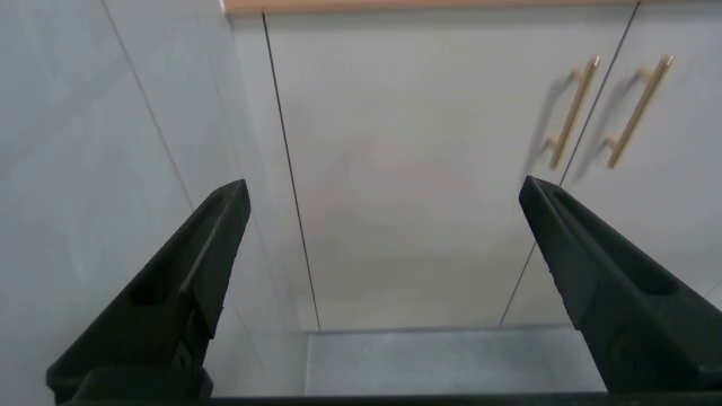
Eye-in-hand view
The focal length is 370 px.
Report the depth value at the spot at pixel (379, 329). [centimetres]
Around 81.2cm
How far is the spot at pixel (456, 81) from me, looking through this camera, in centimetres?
Around 42.1cm
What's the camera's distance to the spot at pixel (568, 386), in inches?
Around 32.9in
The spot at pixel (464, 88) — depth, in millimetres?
Around 426mm
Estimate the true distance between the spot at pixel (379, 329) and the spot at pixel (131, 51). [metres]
Around 0.722m
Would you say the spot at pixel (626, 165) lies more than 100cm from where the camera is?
No
